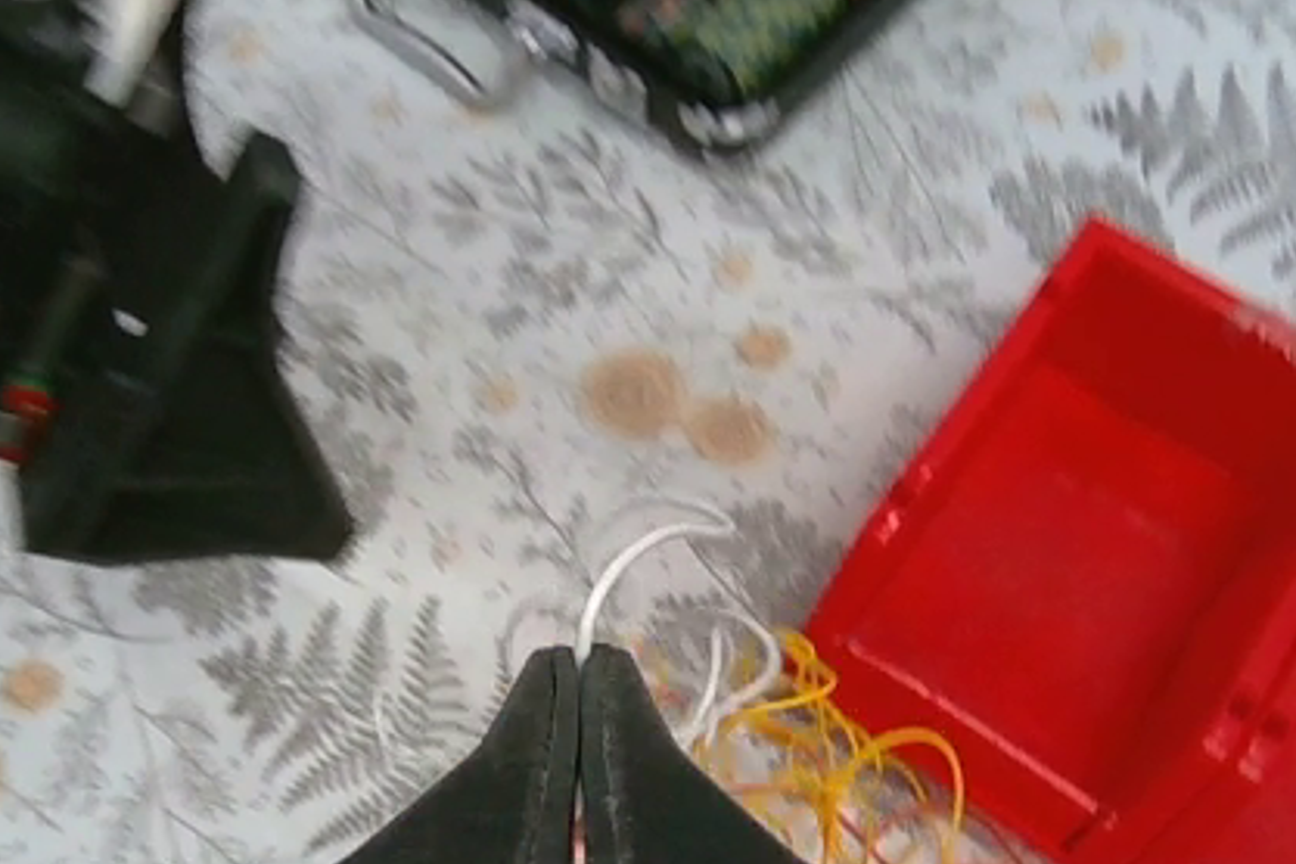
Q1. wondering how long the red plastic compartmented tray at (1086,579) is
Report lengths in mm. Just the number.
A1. 174

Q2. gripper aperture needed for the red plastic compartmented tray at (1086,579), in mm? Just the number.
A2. 118

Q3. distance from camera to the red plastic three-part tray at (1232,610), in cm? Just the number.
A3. 39.6

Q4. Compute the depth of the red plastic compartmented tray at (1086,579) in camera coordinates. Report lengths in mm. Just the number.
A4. 436

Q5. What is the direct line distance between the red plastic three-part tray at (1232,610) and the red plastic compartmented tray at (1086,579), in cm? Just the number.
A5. 5.2

